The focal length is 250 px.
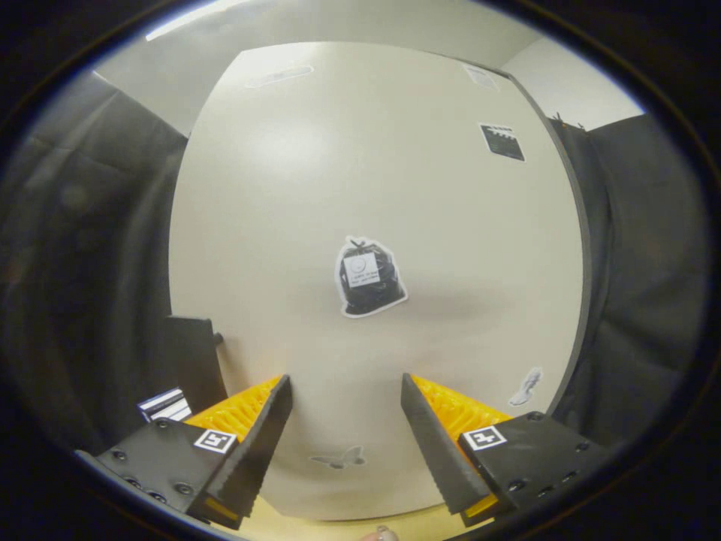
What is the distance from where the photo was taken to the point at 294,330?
14.8 cm

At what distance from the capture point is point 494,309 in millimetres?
155

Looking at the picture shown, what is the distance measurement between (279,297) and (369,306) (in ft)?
0.189

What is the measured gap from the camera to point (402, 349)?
0.492 feet

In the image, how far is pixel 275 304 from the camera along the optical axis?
0.488 ft

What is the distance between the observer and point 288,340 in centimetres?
14.7

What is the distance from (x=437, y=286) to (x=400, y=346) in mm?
50

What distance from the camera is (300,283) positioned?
151 mm

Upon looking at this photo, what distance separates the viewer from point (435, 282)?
6.08 inches

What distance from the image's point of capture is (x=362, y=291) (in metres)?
0.152

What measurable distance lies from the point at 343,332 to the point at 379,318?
25mm

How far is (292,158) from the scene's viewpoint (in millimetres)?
156

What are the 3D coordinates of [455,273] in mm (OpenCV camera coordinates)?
(63, 2, 156)

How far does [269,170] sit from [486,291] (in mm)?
181

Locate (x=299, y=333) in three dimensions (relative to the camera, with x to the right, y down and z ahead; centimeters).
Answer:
(-3.9, 4.5, 14.8)

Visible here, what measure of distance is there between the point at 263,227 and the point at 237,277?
42mm

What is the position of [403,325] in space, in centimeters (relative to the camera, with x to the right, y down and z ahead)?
(2.8, 4.0, 15.2)
